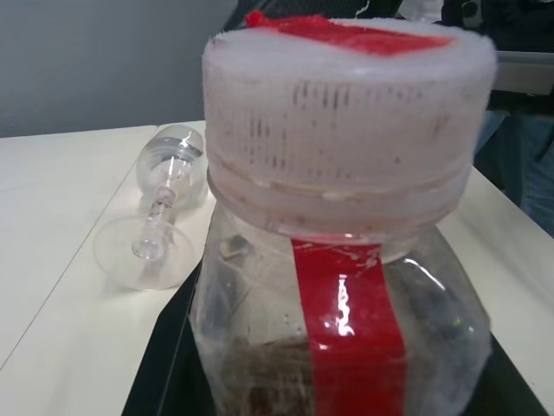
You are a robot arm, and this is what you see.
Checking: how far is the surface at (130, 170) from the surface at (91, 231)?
roughly 10.5 cm
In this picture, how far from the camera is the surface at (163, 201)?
roughly 32.4 cm
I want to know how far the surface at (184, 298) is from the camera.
roughly 7.1 cm
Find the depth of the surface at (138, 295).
roughly 24.6 cm
